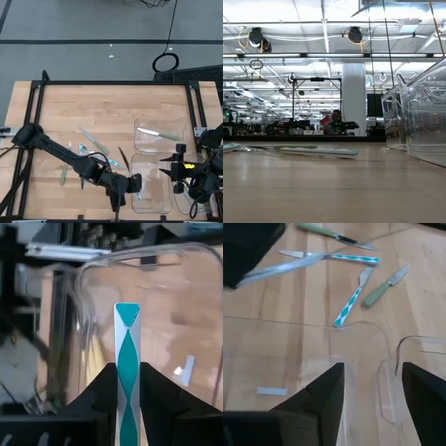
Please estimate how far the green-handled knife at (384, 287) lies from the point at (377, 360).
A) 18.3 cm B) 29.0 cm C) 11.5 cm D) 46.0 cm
A

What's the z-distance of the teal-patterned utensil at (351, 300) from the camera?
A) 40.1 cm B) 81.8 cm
A

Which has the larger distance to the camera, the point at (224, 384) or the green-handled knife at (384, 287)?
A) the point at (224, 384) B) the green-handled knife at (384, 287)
B

